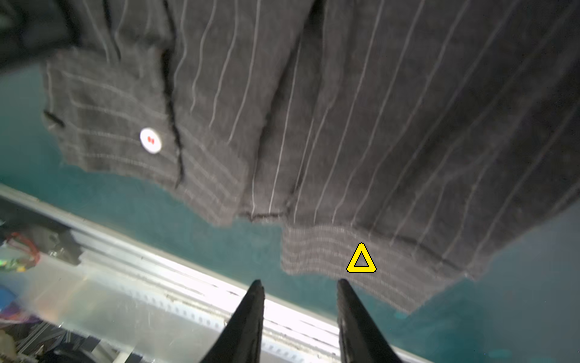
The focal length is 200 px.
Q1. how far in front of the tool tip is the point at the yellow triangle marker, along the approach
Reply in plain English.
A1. Measured along the approach axis, the fingertips are short of the point at the yellow triangle marker by 0.026 metres.

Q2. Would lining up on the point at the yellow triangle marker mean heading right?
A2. yes

